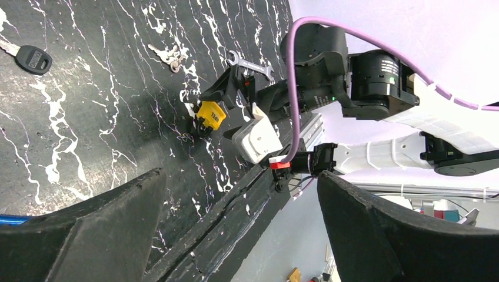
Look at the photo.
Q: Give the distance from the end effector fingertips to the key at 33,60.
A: 265 mm.
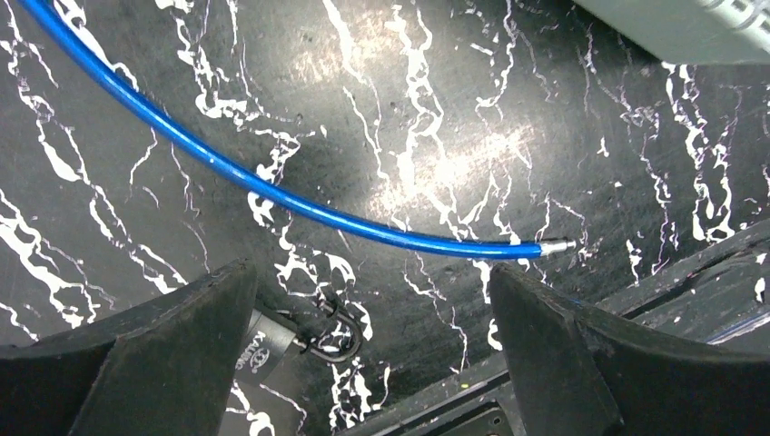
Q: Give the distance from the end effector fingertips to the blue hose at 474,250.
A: 171 mm.
